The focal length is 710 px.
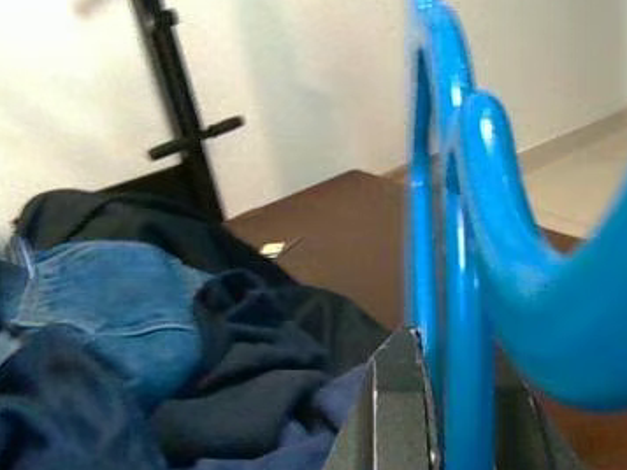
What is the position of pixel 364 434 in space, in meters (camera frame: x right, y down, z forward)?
(0.006, 0.023, 0.080)

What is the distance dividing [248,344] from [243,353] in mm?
11

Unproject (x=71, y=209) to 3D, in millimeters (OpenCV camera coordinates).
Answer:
(-146, -15, 447)

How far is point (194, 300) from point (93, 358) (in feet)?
0.24

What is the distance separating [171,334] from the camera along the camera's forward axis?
333mm

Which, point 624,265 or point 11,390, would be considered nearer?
point 624,265

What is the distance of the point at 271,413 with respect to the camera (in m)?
0.30

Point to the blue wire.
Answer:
[438, 372]

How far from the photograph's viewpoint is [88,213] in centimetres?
44.1

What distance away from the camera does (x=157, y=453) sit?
0.867 feet

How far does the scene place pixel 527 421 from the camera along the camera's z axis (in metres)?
0.08

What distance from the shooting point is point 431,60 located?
0.296 ft

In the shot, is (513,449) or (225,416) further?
(225,416)

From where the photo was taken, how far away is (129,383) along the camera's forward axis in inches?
11.81

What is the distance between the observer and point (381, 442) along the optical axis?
3.07 inches

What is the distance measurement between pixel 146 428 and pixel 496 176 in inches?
9.44

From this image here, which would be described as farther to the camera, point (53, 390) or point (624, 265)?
point (53, 390)
